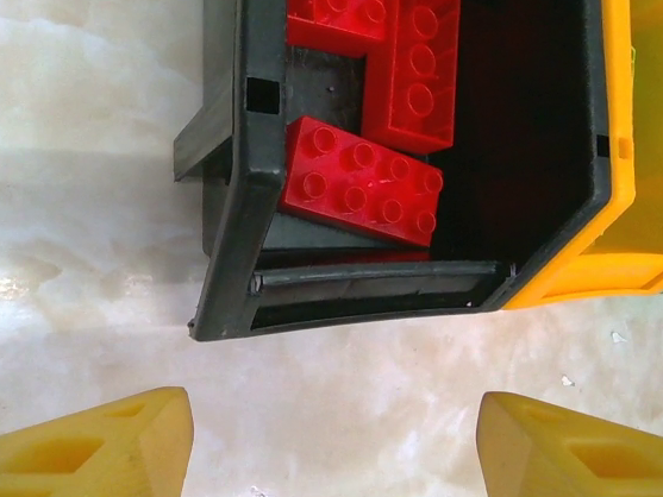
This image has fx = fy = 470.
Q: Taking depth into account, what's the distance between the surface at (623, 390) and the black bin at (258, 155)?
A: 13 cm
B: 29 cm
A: B
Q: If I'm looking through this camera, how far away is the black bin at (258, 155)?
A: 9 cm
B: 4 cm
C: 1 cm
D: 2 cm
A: A
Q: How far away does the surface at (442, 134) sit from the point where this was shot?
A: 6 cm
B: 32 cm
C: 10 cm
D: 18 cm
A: D
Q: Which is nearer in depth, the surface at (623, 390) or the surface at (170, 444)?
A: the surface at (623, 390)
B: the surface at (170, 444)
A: B
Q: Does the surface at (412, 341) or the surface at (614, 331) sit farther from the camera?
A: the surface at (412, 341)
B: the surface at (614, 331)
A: B
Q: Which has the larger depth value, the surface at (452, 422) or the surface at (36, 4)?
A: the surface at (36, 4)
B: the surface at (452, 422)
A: B
